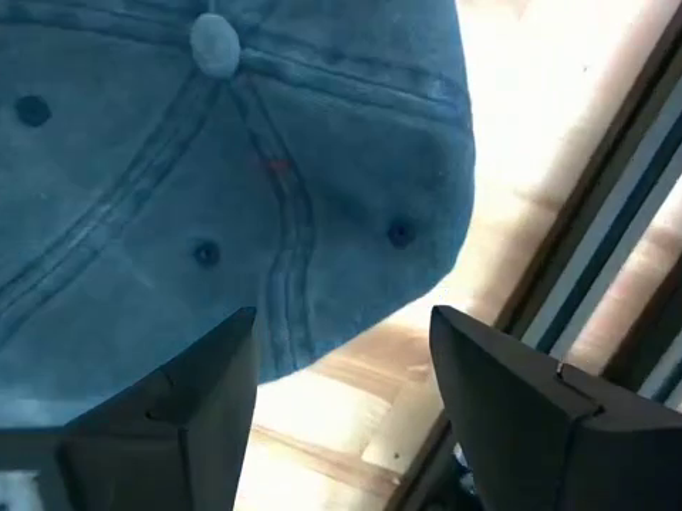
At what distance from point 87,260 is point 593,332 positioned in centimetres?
19.2

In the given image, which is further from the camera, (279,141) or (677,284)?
(677,284)

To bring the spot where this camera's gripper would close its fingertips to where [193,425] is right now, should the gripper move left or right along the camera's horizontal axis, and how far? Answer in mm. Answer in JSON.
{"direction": "left", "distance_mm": 23}

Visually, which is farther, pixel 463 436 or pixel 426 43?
pixel 426 43

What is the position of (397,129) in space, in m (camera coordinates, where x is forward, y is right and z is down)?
(0.131, 0.015, -0.035)

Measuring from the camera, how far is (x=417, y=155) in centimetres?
13.2

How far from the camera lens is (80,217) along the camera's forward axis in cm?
13.6

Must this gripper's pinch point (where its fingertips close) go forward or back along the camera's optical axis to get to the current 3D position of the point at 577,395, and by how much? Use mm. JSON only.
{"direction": "back", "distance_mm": 43}

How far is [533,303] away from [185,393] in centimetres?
15.4

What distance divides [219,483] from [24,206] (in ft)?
0.36

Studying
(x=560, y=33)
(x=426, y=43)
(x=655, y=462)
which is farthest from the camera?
(x=560, y=33)

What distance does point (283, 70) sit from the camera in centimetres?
13.2

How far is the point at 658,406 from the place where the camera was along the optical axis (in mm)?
65

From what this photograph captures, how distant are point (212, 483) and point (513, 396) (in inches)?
1.91

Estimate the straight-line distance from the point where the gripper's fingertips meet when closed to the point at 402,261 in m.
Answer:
0.04

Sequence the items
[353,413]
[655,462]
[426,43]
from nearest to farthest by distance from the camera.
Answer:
1. [655,462]
2. [426,43]
3. [353,413]

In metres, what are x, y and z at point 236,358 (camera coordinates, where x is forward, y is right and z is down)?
(0.080, -0.018, 0.018)

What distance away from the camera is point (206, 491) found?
6.7cm

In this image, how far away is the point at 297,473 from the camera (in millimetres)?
212

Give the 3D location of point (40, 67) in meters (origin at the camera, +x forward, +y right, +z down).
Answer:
(0.127, -0.087, -0.055)

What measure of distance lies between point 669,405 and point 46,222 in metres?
0.24

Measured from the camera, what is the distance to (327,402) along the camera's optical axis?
0.20m

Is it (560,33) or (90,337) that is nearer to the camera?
(90,337)

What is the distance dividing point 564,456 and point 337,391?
146 mm

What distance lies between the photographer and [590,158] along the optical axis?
18.2 centimetres

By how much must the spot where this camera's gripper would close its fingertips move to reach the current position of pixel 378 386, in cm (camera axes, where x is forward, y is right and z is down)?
(9.3, 1.3, 3.9)

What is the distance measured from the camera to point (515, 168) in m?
0.18
